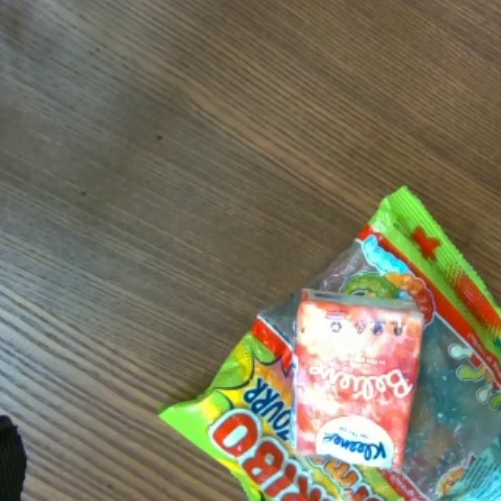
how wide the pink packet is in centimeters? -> 5.1 cm.
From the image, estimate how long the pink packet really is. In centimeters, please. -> 7.3 cm.
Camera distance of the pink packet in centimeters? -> 21.1 cm.
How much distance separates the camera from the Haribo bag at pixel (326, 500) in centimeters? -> 25.3 cm.
